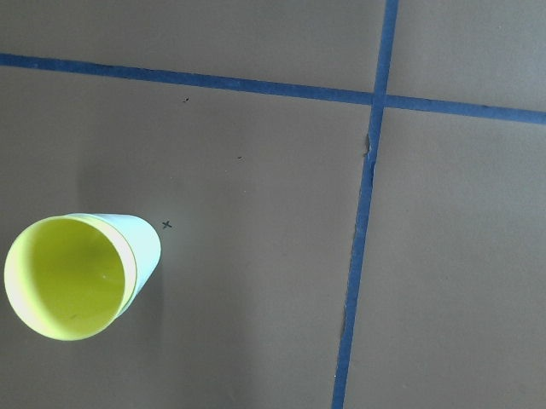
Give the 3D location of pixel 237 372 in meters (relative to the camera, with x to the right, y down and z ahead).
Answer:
(-0.032, 0.150, 0.348)

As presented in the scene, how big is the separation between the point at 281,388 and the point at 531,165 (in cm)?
28.6

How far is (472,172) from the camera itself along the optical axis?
1.079 feet

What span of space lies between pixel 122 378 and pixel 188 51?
290 millimetres

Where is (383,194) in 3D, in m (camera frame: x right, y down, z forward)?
(0.092, -0.007, 0.332)

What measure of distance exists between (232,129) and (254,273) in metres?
0.123

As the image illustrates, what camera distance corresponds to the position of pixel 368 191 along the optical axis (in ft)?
1.089

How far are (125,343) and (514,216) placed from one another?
1.155 ft

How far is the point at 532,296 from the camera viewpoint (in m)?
0.337

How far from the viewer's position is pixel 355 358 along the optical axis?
345 millimetres

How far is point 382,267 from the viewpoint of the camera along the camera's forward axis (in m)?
0.337

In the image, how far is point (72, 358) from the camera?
349 mm

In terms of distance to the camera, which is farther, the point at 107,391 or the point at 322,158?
the point at 107,391

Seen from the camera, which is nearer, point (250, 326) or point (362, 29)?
point (362, 29)

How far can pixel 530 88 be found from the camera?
0.322 metres

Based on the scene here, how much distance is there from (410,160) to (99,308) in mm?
267

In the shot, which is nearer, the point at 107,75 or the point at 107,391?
the point at 107,75

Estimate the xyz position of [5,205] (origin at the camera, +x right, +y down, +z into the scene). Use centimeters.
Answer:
(-23.1, 0.2, 33.9)

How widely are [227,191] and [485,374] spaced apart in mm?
276

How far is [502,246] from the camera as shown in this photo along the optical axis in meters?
0.334

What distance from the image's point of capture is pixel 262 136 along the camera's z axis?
33.0 cm
